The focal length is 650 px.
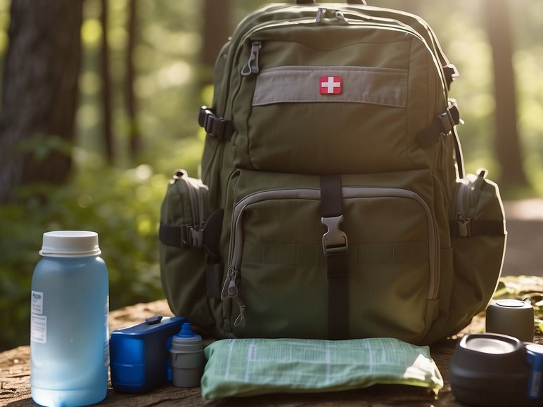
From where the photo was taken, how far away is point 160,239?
2.57 meters

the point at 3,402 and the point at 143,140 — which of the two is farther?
the point at 143,140

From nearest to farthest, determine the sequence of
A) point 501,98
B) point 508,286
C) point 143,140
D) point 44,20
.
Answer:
point 508,286, point 44,20, point 501,98, point 143,140

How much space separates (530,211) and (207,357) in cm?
749

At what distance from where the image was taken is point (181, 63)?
1615 centimetres

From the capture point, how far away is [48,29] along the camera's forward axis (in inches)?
183

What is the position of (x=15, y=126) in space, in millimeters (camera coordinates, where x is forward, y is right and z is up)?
(4672, -1854, 555)

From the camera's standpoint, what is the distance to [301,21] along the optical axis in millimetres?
2403

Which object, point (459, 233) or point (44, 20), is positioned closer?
point (459, 233)

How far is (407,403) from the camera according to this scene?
1882 mm

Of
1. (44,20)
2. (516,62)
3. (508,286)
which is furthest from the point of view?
(516,62)

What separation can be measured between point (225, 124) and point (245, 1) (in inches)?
650

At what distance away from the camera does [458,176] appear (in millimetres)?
2633

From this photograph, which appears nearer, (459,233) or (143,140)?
(459,233)

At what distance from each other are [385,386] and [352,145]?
2.64ft

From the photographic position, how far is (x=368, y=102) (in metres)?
2.27

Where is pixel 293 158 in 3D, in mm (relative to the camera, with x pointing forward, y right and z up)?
(2299, 78, 160)

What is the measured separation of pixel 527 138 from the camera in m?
33.8

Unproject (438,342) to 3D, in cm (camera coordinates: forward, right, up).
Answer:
(254, 64, -54)

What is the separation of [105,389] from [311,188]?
93cm

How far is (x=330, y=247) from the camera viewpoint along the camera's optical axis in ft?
7.13

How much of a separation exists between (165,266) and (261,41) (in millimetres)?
935

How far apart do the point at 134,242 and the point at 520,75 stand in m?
14.5
